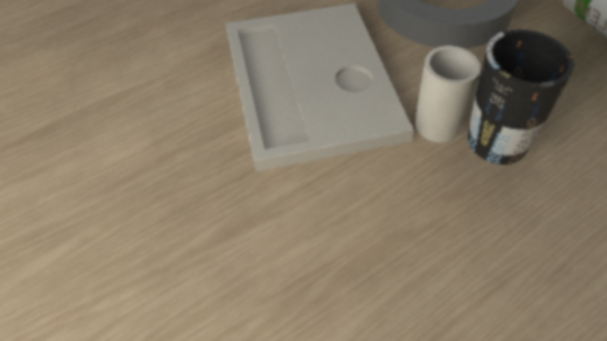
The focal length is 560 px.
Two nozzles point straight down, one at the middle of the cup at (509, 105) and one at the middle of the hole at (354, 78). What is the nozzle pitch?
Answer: About 104 mm.
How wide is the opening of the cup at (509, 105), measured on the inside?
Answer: About 42 mm.
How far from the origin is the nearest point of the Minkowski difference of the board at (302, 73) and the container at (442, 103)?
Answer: About 6 mm.
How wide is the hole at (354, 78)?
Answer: About 27 mm.
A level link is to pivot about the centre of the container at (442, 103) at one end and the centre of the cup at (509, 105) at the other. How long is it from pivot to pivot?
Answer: About 40 mm.
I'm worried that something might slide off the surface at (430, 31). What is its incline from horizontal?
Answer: About 90 degrees.
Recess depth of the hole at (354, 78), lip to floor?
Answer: About 5 mm.
